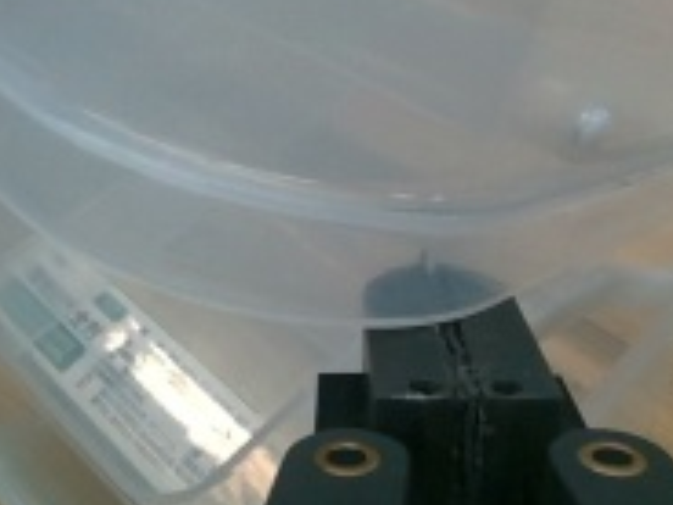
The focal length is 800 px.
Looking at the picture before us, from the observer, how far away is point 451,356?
92 mm

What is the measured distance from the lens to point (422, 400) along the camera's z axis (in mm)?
83

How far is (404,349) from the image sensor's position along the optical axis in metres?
0.095

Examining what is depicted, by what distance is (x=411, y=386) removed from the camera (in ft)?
0.282

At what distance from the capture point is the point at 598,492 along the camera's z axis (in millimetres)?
68

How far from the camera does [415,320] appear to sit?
0.106 meters
